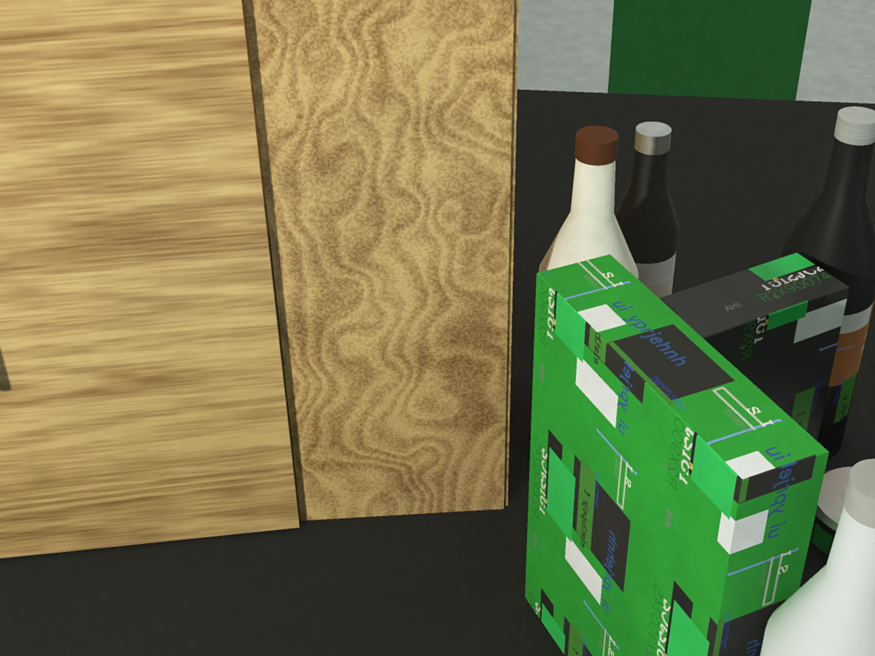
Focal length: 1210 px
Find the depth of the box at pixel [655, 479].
It's about 664 millimetres away.

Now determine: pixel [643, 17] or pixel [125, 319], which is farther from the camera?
Pixel [643, 17], I'd say.

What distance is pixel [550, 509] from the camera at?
That's 815 millimetres.

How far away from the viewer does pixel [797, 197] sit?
Roughly 1406 millimetres.

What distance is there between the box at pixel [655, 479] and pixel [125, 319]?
I get 386 millimetres.

